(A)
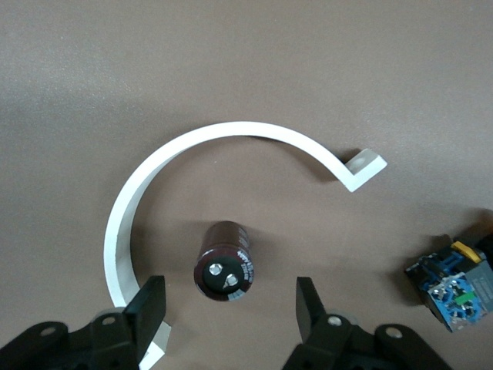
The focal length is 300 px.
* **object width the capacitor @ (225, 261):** 29 mm.
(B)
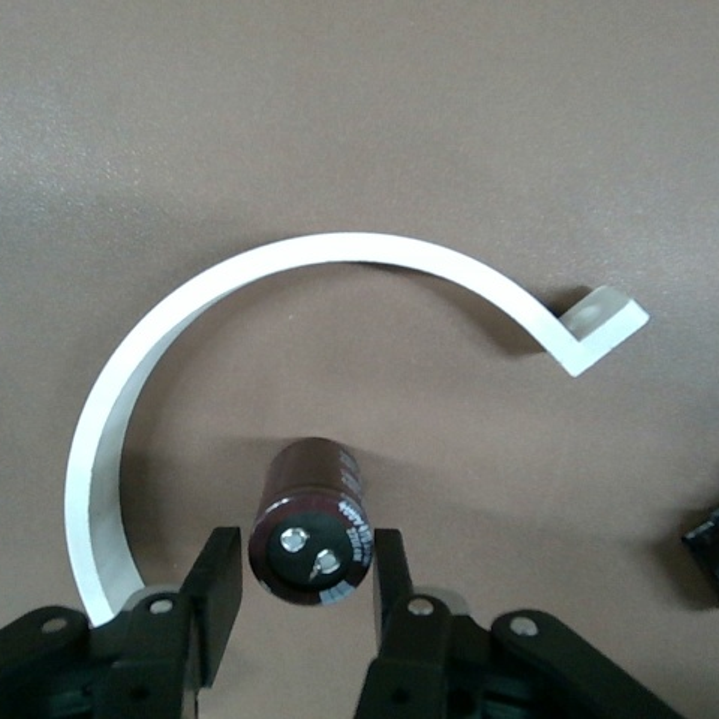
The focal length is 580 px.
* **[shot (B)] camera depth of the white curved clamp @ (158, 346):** 158 mm.
